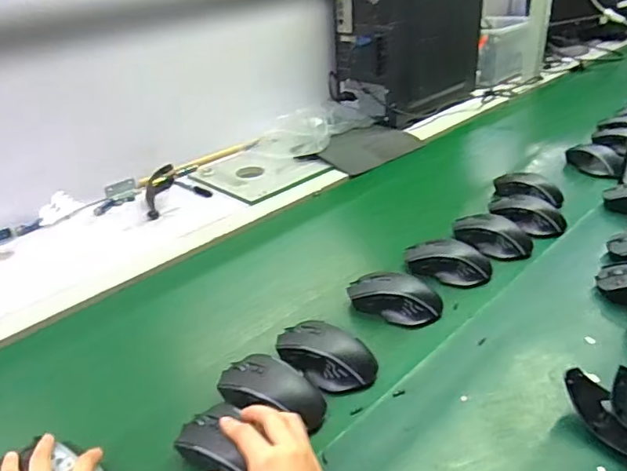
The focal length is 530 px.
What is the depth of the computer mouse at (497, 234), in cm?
78.4
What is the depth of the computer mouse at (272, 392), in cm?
53.9
